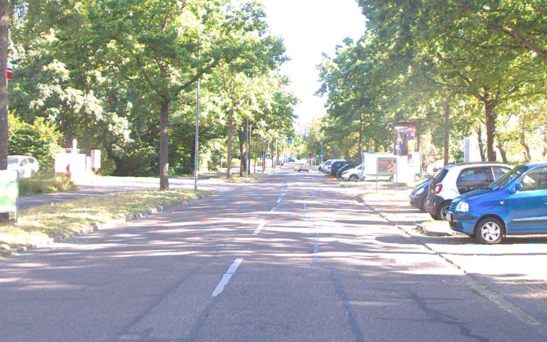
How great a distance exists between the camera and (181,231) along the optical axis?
1657 centimetres

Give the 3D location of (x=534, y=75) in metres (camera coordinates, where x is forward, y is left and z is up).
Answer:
(33.73, -12.41, 4.33)

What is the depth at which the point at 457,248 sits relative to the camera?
1322 centimetres

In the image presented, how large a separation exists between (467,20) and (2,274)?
1628 centimetres

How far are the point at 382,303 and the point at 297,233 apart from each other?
7.70m

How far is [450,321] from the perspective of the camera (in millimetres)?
7059

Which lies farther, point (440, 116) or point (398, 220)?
point (440, 116)

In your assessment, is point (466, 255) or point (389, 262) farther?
point (466, 255)

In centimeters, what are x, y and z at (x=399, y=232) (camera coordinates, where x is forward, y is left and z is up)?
(1625, -286, -134)

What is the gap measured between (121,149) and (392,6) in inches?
1484

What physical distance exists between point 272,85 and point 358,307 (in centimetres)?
5164

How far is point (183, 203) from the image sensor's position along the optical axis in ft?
98.2

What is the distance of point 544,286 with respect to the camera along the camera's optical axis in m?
9.10

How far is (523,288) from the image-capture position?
8.84 metres

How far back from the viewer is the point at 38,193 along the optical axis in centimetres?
3131

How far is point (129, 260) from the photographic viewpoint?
11810mm

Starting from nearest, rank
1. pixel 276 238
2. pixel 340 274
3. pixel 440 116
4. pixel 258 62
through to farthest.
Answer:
pixel 340 274
pixel 276 238
pixel 258 62
pixel 440 116

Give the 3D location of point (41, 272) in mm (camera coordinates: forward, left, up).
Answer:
(10929, 3451, -1436)

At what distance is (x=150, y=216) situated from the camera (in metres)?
22.9

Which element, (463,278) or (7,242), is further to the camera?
(7,242)

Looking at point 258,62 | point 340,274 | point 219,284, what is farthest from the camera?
point 258,62

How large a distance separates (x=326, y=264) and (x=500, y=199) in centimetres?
474

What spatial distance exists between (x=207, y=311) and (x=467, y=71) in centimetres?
2848
